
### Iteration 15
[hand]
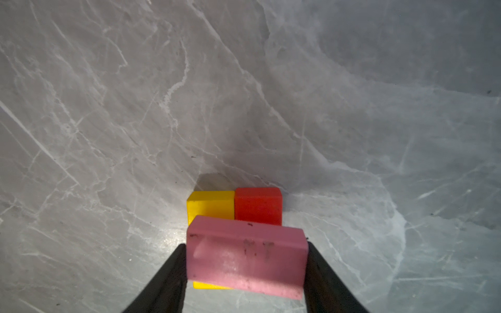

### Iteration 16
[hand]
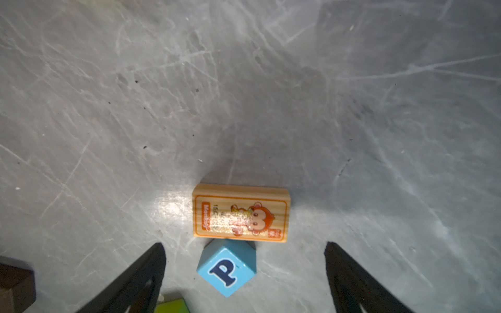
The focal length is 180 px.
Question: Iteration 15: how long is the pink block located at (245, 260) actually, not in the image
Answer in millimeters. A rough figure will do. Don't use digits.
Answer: fifty-nine millimetres

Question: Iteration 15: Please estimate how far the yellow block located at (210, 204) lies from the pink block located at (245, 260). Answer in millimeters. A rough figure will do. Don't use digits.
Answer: thirty-seven millimetres

